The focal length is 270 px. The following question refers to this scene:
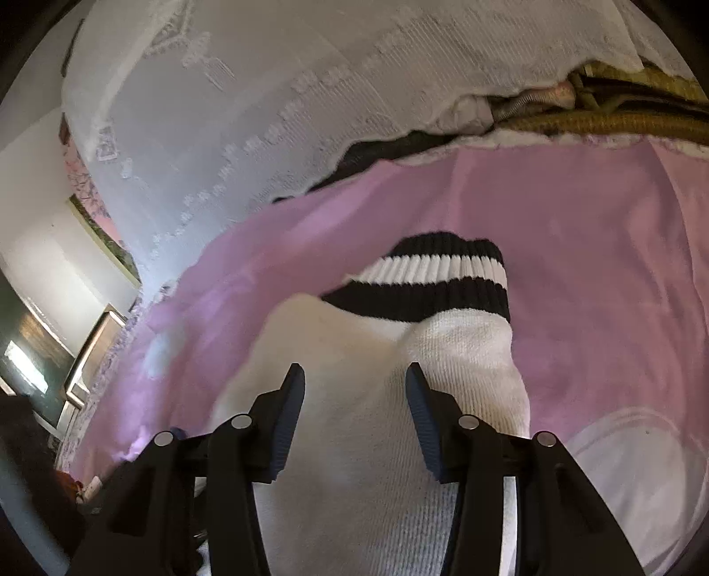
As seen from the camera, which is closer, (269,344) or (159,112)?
(269,344)

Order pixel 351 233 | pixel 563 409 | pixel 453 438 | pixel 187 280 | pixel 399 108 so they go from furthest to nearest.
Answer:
1. pixel 187 280
2. pixel 399 108
3. pixel 351 233
4. pixel 563 409
5. pixel 453 438

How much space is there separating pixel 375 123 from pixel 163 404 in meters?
0.557

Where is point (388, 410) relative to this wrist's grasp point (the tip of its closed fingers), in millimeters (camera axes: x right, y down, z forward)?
(13, 14, -11)

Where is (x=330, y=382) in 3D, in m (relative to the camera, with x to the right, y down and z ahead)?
(-0.014, 0.044, 0.143)

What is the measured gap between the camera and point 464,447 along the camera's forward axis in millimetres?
68

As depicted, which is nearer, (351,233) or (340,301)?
(340,301)

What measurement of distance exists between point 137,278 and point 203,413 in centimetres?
160.9

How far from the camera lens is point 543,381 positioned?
0.125m

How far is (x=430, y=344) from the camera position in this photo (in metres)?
0.130

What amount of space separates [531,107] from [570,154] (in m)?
0.180

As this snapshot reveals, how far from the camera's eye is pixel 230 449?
2.42 inches

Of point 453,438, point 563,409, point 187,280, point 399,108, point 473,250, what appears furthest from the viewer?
point 187,280

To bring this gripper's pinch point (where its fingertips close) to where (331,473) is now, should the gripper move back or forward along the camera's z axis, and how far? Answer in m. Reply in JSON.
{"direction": "back", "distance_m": 0.020}

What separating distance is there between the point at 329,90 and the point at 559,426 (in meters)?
0.529

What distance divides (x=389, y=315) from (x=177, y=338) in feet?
1.253

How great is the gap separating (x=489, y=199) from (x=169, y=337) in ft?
1.659

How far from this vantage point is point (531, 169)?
0.695 feet

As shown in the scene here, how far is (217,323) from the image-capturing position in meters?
0.334

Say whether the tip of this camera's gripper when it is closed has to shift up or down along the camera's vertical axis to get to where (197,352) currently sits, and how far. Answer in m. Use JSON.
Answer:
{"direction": "down", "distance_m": 0.032}

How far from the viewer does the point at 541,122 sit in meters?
0.275

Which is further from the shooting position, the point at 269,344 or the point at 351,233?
the point at 351,233

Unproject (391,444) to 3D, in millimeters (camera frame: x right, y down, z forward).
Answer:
(15, 61, 105)

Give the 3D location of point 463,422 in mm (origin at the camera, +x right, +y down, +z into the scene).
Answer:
(33, 38, 75)

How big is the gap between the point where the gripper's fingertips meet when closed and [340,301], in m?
0.066

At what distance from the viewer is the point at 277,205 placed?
0.475 m

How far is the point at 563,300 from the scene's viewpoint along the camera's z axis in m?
0.144
